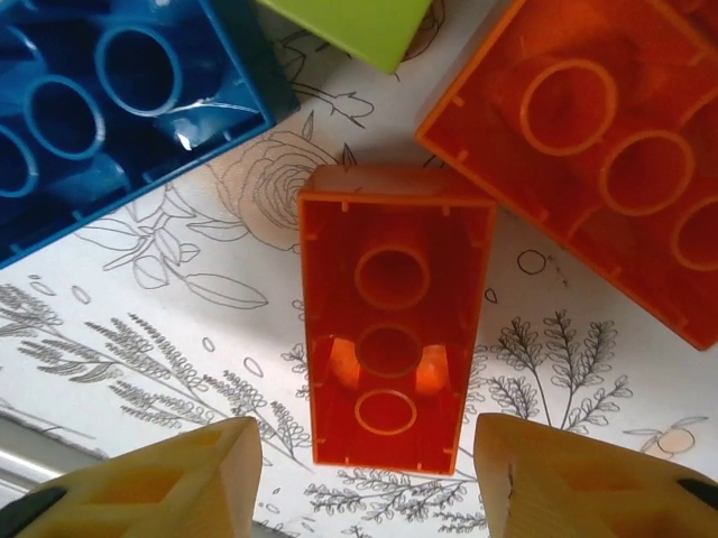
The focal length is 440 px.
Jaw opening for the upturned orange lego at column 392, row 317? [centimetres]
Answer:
3.2 centimetres
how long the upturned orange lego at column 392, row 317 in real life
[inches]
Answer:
2.7 inches
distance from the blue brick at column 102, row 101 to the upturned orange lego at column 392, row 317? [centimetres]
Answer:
6.0 centimetres
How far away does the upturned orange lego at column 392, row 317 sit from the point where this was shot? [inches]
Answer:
3.2 inches
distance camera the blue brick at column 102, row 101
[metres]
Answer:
0.068 metres
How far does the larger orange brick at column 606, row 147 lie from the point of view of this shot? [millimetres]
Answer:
66 millimetres
